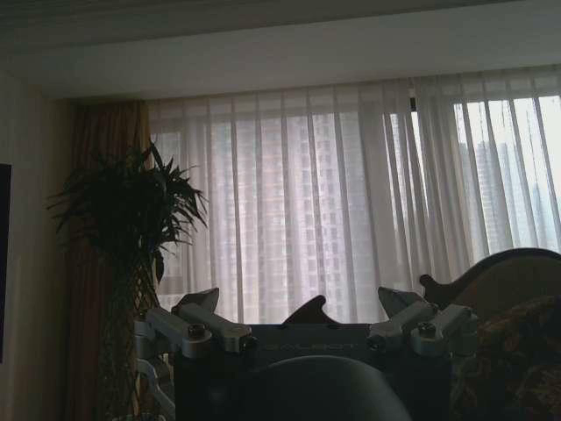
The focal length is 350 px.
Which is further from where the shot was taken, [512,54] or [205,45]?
[512,54]

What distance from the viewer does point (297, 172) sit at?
8.030 ft

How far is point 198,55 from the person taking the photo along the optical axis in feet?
6.172

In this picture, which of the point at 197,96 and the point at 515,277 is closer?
the point at 515,277

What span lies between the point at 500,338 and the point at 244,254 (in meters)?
1.532

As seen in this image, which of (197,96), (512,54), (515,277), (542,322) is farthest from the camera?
(197,96)

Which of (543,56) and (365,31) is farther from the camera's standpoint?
(543,56)

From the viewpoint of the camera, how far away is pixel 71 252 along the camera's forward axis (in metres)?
2.323

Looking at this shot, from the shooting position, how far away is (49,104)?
223.0 cm

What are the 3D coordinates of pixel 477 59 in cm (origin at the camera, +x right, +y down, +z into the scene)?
(121.6, -96.1, 212.1)

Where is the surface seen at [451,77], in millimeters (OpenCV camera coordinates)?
(1239, -991, 2485)

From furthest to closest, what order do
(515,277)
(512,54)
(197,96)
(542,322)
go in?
(197,96), (512,54), (515,277), (542,322)

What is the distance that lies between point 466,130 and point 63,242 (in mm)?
2882

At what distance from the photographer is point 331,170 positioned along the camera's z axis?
2432 millimetres

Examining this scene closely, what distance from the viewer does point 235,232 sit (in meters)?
2.421

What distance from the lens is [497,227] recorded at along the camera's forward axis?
2.311 m

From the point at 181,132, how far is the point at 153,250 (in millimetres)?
1141

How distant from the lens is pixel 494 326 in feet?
4.808

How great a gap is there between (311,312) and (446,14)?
1.602m

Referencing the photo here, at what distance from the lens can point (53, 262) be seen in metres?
2.186

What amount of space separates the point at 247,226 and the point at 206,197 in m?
0.361

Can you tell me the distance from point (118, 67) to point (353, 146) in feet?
5.126

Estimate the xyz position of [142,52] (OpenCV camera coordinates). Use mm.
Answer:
(-735, -858, 1815)
